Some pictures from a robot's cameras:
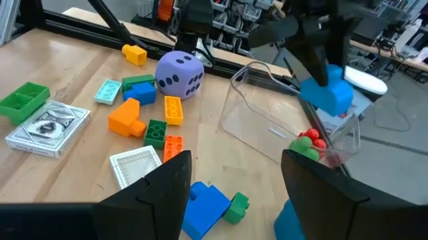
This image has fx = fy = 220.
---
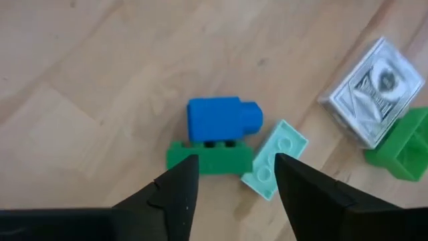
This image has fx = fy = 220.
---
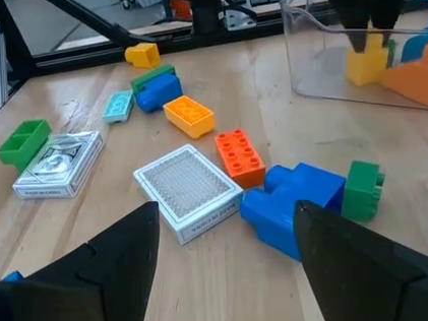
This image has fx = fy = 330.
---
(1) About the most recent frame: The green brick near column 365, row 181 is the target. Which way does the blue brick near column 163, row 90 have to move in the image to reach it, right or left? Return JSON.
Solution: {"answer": "right"}
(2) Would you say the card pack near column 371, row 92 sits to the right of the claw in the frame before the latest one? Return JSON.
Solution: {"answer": true}
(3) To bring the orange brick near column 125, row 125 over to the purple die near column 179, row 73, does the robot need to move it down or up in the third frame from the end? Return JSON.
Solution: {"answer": "up"}
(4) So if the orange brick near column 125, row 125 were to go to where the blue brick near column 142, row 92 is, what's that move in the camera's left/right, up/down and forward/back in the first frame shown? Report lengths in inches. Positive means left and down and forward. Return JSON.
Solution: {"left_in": -0.2, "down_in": -2.5, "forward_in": 2.6}
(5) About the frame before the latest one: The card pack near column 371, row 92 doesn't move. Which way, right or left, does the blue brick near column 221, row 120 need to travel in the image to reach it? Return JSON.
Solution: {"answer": "right"}
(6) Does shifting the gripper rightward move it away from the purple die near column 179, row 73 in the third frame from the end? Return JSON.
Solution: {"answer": true}
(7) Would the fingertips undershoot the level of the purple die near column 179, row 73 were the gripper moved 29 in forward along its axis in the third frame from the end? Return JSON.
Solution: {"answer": false}
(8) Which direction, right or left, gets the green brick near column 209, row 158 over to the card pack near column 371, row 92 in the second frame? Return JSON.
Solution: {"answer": "right"}
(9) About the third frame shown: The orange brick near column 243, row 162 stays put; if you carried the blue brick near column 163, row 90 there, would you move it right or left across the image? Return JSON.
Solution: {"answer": "right"}
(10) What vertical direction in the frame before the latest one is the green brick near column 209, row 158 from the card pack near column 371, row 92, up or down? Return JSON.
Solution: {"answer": "down"}
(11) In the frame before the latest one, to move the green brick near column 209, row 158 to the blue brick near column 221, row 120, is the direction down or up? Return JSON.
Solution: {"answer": "up"}
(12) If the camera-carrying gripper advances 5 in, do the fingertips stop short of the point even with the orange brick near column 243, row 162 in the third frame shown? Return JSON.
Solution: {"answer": true}
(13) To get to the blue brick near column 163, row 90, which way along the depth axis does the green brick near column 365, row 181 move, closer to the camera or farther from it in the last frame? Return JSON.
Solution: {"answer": "farther"}
